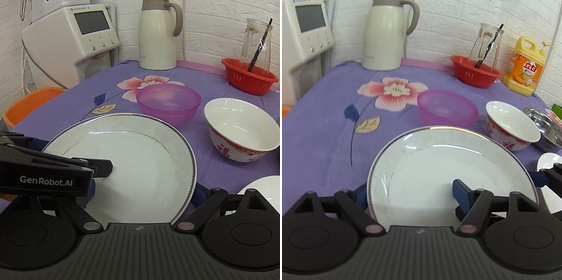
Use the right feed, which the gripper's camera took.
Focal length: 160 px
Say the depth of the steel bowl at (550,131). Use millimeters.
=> about 295 millimetres
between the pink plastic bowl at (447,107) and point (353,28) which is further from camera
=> point (353,28)
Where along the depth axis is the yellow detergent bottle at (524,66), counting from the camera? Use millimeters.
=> about 465 millimetres
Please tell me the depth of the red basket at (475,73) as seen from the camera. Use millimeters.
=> about 416 millimetres
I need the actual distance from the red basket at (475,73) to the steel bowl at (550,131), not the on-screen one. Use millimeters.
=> about 261 millimetres
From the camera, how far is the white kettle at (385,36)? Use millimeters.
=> about 370 millimetres
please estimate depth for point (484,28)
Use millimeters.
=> about 353 millimetres
